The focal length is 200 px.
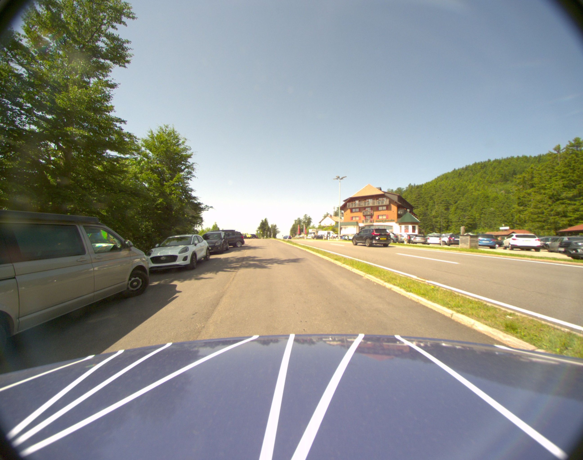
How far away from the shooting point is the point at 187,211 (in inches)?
566

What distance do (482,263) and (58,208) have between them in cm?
1675

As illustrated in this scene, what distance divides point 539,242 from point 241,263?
84.1 ft

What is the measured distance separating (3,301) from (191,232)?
38.5 metres

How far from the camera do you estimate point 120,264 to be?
4.76 m

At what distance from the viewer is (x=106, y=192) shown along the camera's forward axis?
8127 mm

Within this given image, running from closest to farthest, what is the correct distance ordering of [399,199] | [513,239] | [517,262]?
[517,262] → [513,239] → [399,199]

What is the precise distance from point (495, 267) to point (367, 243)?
385 inches

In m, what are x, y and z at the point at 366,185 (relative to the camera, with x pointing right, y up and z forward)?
(26.00, 16.31, 71.70)

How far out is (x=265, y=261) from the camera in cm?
1097

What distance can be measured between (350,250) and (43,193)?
1609cm

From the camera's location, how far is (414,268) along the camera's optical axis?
824cm

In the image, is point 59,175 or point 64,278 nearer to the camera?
point 64,278

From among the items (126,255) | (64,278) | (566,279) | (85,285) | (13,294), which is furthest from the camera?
(566,279)

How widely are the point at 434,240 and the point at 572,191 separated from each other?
36533 millimetres

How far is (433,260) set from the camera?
33.3ft

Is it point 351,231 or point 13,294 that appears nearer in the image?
point 13,294

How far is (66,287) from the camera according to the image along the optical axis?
3469mm

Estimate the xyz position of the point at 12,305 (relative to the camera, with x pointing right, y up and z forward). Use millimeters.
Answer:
(-3753, -984, 2740)

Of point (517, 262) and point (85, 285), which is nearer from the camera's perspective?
point (85, 285)

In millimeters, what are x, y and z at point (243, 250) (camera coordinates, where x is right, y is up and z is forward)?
(-4069, -1536, 16925)

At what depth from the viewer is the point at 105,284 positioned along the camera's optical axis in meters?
4.29

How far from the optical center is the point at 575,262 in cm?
884
